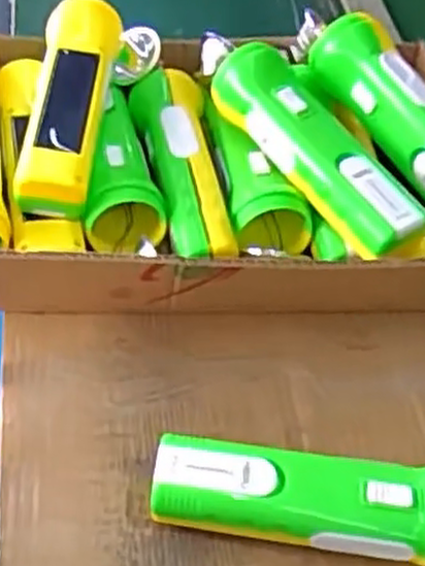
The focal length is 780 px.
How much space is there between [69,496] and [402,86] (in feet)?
1.056

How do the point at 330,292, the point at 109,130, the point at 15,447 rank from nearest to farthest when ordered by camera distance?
1. the point at 15,447
2. the point at 330,292
3. the point at 109,130

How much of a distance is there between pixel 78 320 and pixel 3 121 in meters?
0.150

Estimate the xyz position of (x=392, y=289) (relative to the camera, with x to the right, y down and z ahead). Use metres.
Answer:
(0.106, 0.004, 0.466)

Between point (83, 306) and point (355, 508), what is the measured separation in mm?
193

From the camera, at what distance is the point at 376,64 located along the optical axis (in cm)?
50.5

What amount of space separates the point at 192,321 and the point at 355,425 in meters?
0.113

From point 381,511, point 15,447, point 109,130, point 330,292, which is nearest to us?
point 381,511

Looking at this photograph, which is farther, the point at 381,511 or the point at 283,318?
the point at 283,318

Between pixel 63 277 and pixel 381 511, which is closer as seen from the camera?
pixel 381 511

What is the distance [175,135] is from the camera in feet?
1.625

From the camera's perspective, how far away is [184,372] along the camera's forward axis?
17.66 inches

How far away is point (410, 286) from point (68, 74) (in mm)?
257

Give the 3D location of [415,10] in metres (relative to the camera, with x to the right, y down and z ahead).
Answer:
(0.237, -0.319, 0.947)

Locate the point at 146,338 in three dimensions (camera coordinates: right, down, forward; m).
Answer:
(-0.039, 0.033, 0.457)

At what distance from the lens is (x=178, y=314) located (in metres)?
0.470

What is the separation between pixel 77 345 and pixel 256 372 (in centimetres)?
10.6

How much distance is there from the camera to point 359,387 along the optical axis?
45.7 cm

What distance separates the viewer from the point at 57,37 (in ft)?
1.672

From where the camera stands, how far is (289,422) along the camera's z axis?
1.440 ft

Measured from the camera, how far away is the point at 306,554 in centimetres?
38.3

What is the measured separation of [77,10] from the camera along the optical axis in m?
0.526

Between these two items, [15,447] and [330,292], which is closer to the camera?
[15,447]
